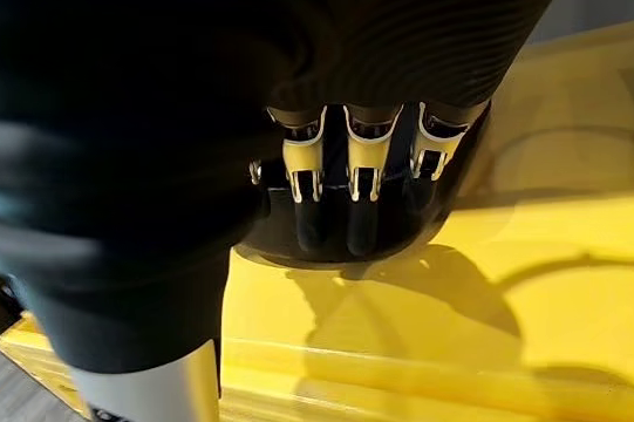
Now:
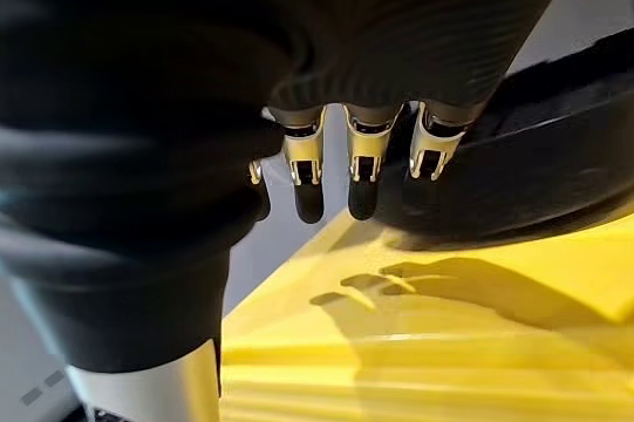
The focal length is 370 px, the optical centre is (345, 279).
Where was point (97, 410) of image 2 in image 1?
on the gripper
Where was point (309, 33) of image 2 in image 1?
on the gripper
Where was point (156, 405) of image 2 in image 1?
on the gripper
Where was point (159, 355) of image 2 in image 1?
on the gripper
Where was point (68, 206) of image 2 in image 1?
on the gripper
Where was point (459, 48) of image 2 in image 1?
on the gripper
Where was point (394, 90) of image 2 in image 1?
on the gripper
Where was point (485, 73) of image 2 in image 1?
on the gripper
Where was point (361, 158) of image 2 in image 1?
on the gripper
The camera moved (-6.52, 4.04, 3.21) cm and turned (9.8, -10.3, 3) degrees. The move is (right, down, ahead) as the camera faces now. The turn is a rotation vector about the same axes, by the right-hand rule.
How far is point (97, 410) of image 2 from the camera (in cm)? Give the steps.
In image 1: it moves with the camera, so can't triangulate
Depth ≈ 7.3 cm
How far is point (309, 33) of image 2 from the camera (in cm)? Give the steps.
In image 1: it moves with the camera, so can't triangulate
Depth ≈ 5.9 cm
